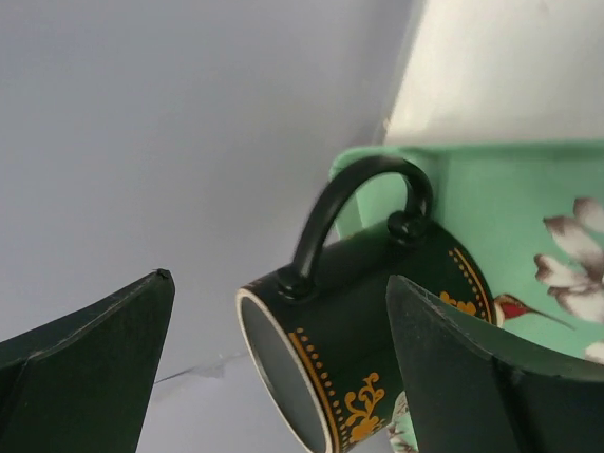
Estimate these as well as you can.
Looking through the camera, point (50, 225) is about 19.7 cm away.
Measured from the camera, the farther of point (98, 95) and point (238, 224) is point (238, 224).
The estimated depth of point (4, 380) from the camera is 6.3 cm.
The photo places point (191, 2) at a depth of 16.8 cm.
The distance from the camera to point (591, 306) is 17.6 cm.
Point (77, 333) lies at roughly 8.9 cm from the camera.
